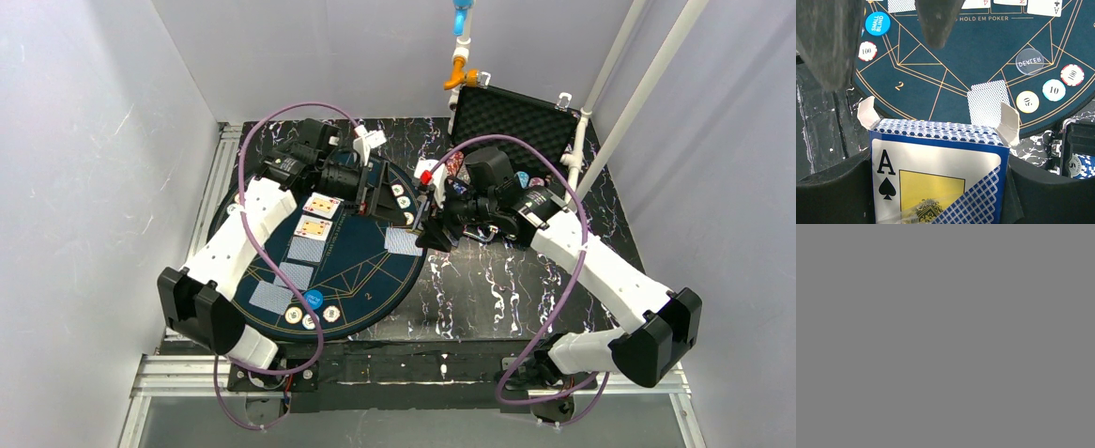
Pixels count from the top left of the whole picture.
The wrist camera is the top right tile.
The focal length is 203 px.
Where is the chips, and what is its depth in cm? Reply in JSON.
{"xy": [1054, 90], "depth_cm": 36.4}
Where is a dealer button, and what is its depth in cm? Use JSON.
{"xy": [1029, 62], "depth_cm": 37.2}
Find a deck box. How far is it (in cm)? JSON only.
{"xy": [939, 154], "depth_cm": 8.7}
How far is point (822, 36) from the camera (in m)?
0.06
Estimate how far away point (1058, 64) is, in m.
0.37
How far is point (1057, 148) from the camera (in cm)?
32.7
